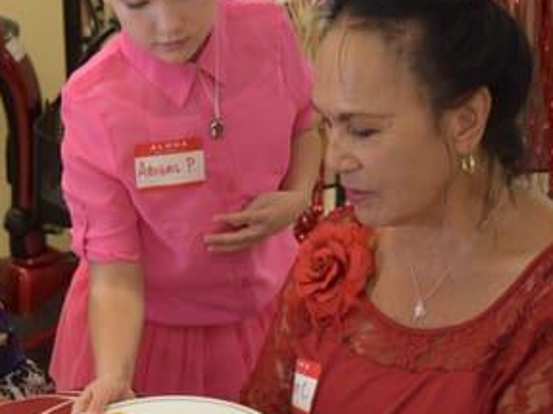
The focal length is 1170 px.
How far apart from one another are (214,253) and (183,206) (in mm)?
104

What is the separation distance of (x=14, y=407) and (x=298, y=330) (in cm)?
43

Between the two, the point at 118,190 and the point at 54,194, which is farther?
the point at 54,194

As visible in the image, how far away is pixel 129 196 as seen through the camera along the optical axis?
6.55ft

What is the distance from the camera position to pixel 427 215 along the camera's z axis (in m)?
1.65

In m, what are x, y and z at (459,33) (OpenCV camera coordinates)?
(0.23, -0.22, 1.52)

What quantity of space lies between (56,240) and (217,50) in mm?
2725

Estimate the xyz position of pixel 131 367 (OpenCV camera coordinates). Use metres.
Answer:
(-0.23, 0.25, 1.85)

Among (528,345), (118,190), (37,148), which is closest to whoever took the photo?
(528,345)

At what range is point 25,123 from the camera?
12.7 feet

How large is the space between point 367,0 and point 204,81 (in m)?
0.55

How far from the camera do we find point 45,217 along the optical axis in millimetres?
3935

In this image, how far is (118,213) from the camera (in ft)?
6.49

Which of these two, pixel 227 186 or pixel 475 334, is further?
pixel 227 186

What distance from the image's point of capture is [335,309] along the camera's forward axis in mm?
1673

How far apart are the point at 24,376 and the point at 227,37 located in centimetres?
69

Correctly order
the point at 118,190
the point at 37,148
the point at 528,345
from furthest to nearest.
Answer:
the point at 37,148 > the point at 118,190 > the point at 528,345

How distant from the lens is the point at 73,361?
7.14ft

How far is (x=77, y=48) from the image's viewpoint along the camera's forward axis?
4.47 meters

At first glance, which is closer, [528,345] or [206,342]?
[528,345]

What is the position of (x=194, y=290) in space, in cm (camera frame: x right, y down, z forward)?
(-15, 15, 211)

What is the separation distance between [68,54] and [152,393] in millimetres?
2557

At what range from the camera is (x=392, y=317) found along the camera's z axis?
1627mm
